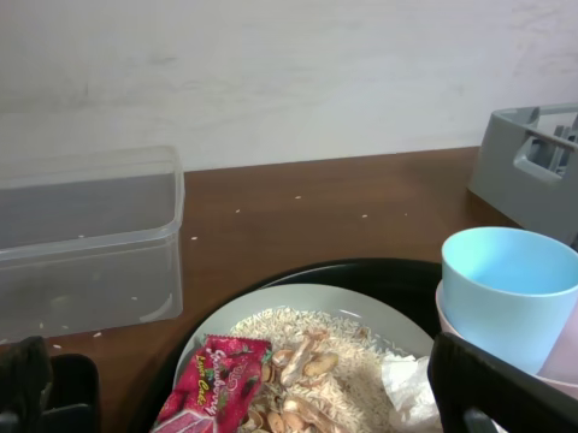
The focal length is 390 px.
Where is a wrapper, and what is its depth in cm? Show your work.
Location: (217, 384)
Edges: (183, 371), (248, 408)
Size in pixels = √((248 - 183)² + (408 - 371)²) = 75 px
Actual size ≈ 4.8 cm
Depth = focal length × actual size / size in pixels = 390 × 4.8 / 75 = 25.0 cm
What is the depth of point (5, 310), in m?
0.301
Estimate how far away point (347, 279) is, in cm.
36.3
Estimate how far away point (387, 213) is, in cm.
47.6
